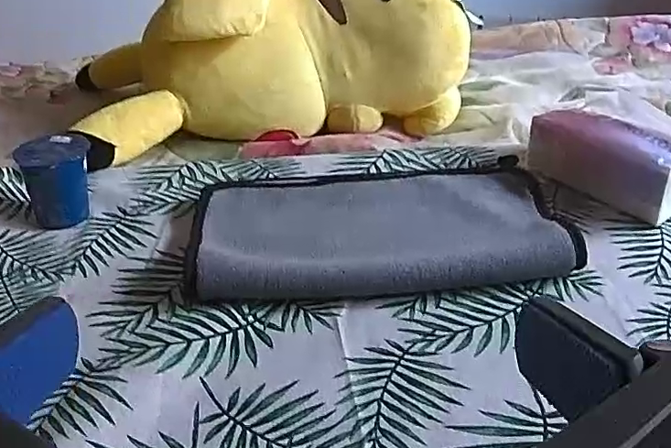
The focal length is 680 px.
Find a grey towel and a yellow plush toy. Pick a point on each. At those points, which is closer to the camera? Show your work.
Grey towel: pixel (414, 232), depth: about 51.6 cm
Yellow plush toy: pixel (261, 38), depth: about 72.4 cm
Depths: 51.6 < 72.4
Closer: grey towel
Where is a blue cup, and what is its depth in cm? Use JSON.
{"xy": [53, 161], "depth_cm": 53.4}
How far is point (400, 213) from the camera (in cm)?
54.9
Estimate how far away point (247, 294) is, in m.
0.455
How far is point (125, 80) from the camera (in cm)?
87.0
